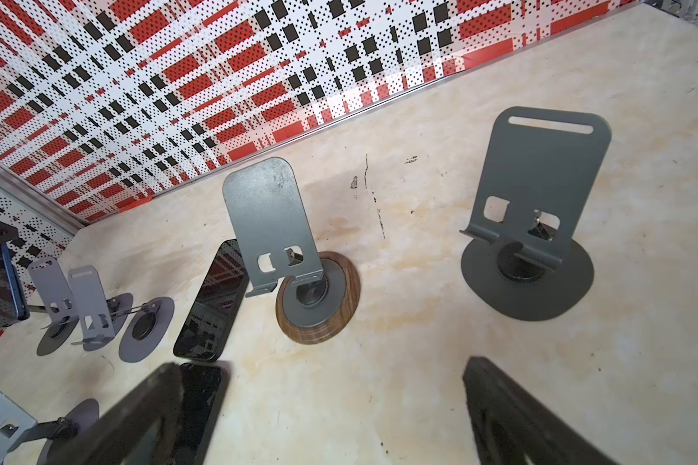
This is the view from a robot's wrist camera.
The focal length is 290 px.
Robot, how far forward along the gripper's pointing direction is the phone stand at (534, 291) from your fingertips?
108 millimetres
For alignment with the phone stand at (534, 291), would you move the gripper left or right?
Right
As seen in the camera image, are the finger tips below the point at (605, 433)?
No
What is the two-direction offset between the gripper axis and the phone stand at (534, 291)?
160 millimetres right, 57 millimetres down
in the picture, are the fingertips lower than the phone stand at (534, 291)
Yes
